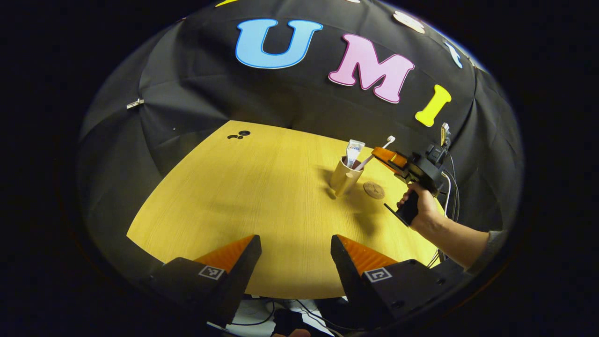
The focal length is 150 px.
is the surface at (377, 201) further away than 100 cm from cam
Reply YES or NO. NO
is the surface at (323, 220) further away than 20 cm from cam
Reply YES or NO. YES
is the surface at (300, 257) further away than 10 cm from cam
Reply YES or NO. YES
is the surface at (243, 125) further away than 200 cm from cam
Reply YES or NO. NO
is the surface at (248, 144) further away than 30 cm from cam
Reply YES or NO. YES
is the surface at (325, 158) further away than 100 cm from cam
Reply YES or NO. NO
